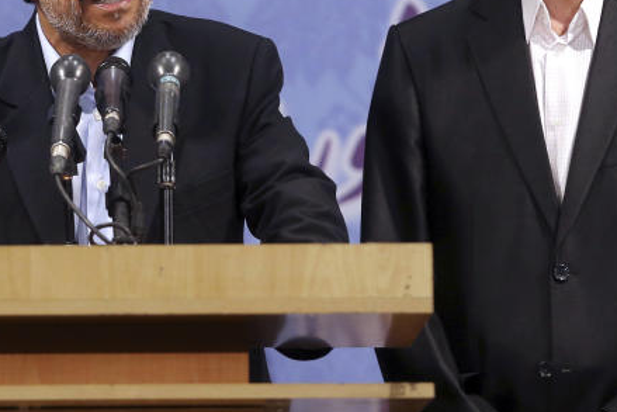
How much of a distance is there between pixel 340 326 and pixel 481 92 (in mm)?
1447

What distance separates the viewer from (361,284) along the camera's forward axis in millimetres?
3945

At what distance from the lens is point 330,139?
7.61m

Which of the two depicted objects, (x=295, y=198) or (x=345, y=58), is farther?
(x=345, y=58)

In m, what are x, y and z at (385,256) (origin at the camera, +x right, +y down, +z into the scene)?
(0.08, 0.06, 3.95)

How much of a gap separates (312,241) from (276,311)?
39.1 inches

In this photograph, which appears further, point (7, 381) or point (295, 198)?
point (295, 198)

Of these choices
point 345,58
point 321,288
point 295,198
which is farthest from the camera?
point 345,58

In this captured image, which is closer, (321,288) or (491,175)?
(321,288)

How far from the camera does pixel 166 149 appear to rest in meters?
4.36

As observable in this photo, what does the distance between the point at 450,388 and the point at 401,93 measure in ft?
2.08

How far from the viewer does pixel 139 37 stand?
5.75 metres

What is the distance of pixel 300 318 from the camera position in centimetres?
404

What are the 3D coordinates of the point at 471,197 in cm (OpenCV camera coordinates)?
(24, -1, 542)

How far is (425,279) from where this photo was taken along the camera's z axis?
3945 mm

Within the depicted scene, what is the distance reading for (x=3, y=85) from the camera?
563 centimetres

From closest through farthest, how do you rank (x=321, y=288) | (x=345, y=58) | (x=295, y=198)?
(x=321, y=288)
(x=295, y=198)
(x=345, y=58)

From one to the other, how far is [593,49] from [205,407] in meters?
1.49

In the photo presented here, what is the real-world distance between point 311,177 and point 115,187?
0.99 metres

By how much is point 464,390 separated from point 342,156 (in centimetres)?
235

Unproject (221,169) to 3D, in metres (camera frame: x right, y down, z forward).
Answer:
(-0.13, -0.06, 5.48)

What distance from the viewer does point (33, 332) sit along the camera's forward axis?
4201 mm

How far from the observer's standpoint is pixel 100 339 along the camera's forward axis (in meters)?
4.20
